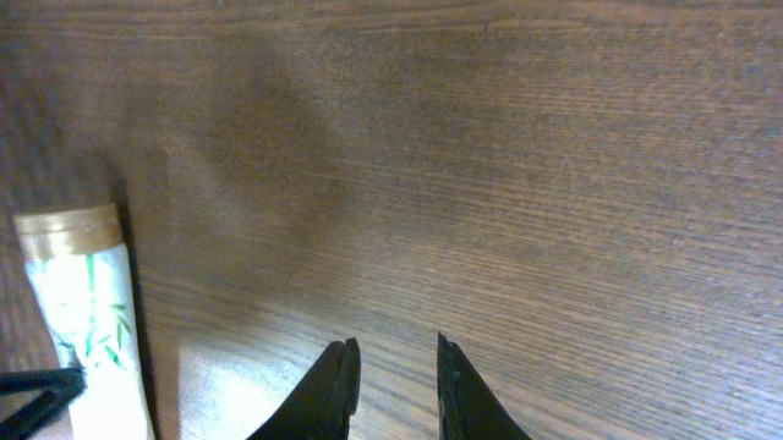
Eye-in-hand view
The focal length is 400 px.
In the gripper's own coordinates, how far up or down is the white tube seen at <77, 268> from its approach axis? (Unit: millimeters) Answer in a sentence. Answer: The up/down offset of the white tube seen at <77, 268> from the tool axis, in the gripper's own frame, is 45 millimeters down.
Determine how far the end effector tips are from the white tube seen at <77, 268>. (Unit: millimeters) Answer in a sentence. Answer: From the end effector fingertips to the white tube seen at <77, 268> it is 213 millimeters.
